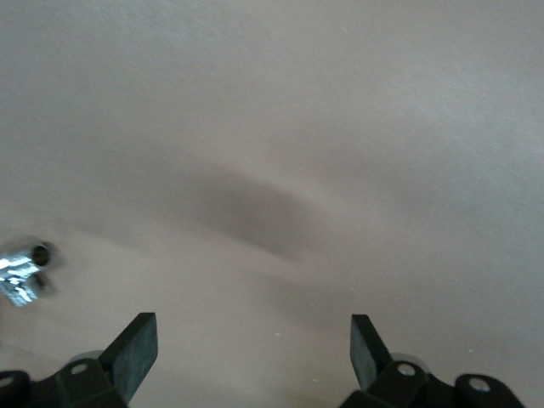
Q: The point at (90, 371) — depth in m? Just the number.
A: 0.105
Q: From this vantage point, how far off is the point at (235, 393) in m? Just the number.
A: 0.263
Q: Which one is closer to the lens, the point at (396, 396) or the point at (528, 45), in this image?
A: point at (396, 396)
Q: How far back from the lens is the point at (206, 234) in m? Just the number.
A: 0.213
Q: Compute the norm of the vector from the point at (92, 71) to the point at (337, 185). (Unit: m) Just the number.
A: 0.153
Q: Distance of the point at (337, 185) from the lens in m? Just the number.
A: 0.194
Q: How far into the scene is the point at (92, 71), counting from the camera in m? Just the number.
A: 0.182
